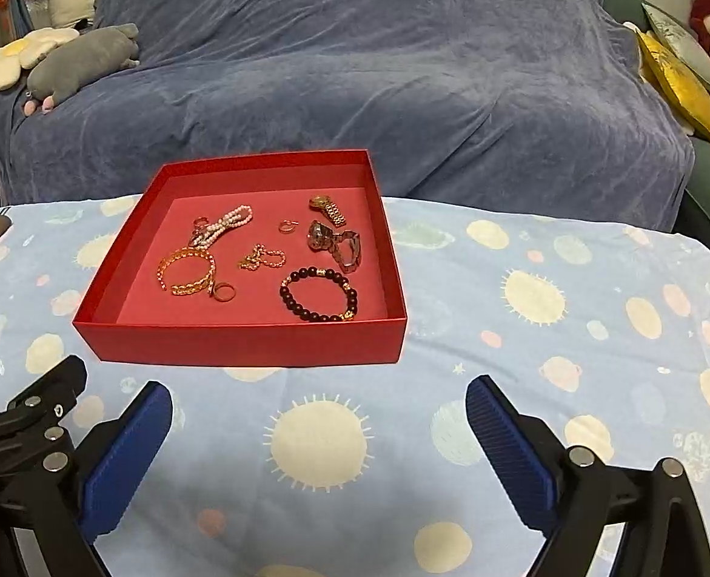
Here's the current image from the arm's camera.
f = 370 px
what depth is the sofa at (346, 60) at
(in m) Just the number. -> 0.832
what depth is the point at (194, 102) at
(in m) Just the number. -> 0.731
what depth is the point at (436, 239) at
(in m) Just the number. -> 0.365
